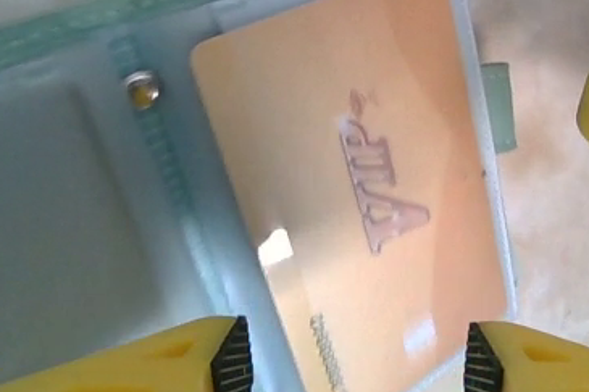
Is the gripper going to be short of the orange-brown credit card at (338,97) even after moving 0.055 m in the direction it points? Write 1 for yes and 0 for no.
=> 0
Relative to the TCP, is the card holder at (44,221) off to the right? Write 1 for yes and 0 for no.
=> 0
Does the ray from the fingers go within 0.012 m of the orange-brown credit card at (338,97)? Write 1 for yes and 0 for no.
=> 0
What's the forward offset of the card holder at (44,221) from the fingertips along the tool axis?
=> About 0.012 m along the axis.
